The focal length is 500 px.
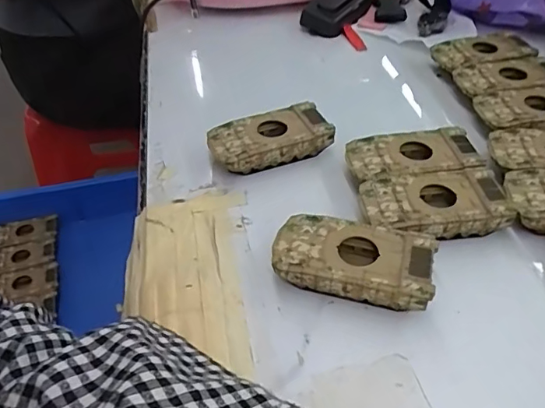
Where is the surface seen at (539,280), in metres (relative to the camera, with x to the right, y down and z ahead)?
(0.170, 0.049, 0.315)

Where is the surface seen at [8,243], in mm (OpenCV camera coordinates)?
(-382, 57, 716)

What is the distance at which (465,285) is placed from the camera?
1.030 ft

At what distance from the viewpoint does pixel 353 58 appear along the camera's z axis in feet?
1.98

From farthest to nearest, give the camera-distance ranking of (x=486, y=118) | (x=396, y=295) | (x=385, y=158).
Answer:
1. (x=486, y=118)
2. (x=385, y=158)
3. (x=396, y=295)

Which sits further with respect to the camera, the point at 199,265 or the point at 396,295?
the point at 199,265

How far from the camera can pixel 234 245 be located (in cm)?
34.2

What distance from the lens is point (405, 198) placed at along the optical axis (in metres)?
0.34

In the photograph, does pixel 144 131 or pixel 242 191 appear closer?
pixel 242 191

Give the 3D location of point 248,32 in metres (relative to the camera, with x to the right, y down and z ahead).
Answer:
(-0.028, -0.205, 0.593)

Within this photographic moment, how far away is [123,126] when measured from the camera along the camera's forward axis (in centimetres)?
96.7

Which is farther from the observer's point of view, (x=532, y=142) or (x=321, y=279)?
(x=532, y=142)

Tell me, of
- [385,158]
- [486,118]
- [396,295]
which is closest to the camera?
[396,295]

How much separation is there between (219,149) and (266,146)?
0.125ft

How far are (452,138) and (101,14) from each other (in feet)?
2.11

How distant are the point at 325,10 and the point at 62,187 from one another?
1.466 feet

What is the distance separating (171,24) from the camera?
629mm

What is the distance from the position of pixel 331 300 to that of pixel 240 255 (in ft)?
0.23

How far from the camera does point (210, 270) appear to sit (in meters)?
0.32

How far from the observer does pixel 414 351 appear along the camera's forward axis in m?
0.28

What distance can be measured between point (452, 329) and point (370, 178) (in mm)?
119

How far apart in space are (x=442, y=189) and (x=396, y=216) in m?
0.05

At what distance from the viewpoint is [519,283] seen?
1.032ft
